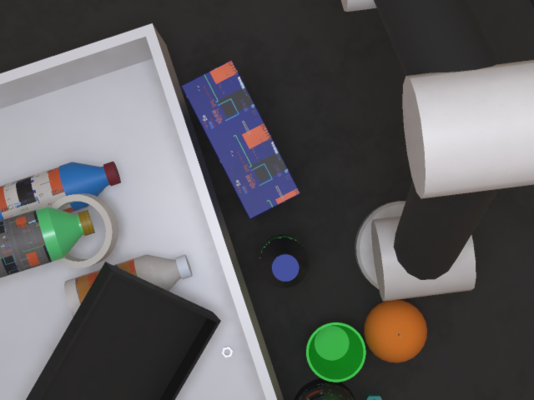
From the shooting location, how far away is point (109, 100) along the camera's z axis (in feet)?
4.59

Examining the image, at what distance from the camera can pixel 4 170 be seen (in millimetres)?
1398

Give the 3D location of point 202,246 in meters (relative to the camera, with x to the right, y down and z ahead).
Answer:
(-0.086, 0.062, 1.398)

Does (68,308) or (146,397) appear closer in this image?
(146,397)

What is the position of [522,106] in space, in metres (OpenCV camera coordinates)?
(0.186, -0.068, 0.764)

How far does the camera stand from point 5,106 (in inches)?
54.72

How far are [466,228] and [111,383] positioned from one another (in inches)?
20.84

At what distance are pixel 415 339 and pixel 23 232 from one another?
0.50 m

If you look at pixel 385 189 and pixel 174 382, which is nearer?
pixel 174 382

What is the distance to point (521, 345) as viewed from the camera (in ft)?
4.59

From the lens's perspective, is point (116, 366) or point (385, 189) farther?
point (385, 189)

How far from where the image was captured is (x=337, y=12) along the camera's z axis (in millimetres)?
1401

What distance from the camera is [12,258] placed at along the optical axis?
4.108ft

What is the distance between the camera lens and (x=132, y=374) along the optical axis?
1294mm

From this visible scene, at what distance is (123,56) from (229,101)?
0.21 meters

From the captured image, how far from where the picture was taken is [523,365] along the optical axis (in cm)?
140.0

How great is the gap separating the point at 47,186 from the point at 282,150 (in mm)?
310
